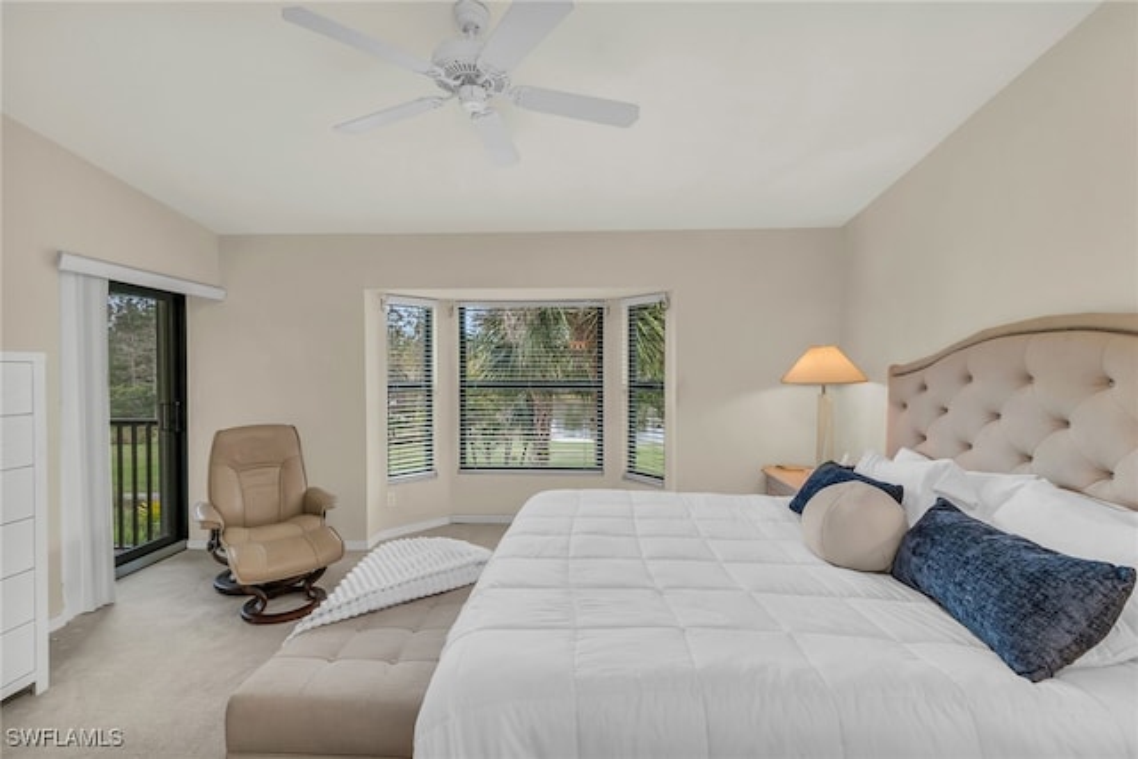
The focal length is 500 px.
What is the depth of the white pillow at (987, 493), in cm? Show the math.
Opposite edges: (945, 469), (1041, 480)
Real span: about 33.5 cm
Apparent span = sqrt((1041 - 945)^2 + (480 - 469)^2) = 97 px
Distance from the camera = focal length * real span / apparent span = 500 * 33.5 / 97 = 172.7 cm
